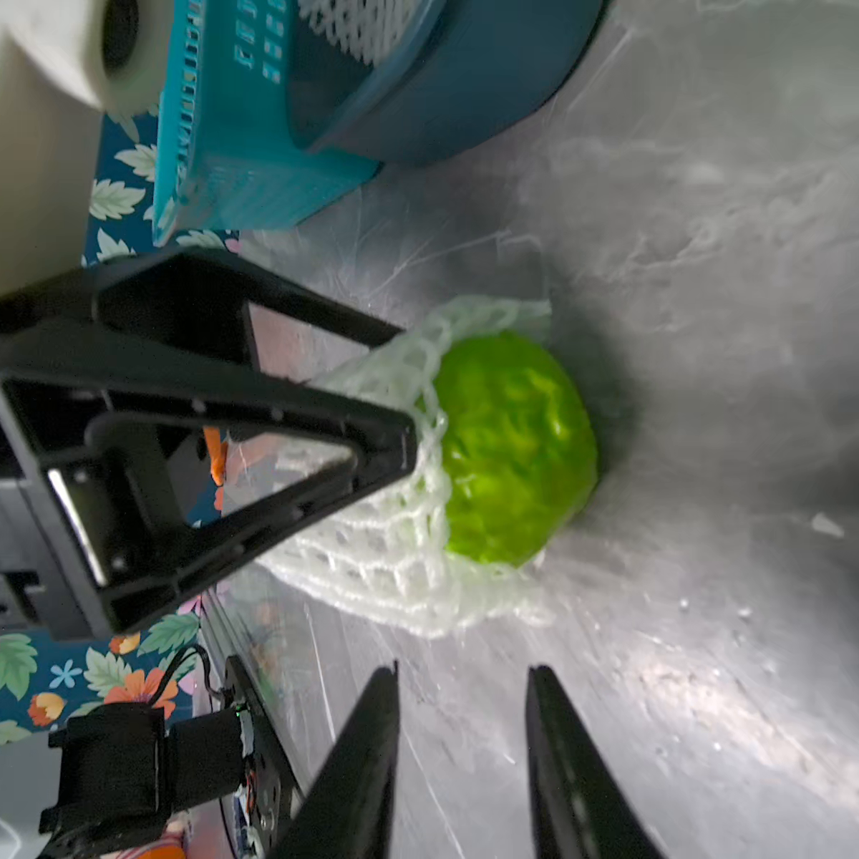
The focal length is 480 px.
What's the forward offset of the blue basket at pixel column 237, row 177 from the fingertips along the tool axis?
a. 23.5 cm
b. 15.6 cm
a
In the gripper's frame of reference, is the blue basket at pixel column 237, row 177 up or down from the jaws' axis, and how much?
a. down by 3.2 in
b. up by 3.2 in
b
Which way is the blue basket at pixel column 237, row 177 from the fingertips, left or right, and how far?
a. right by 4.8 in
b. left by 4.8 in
b
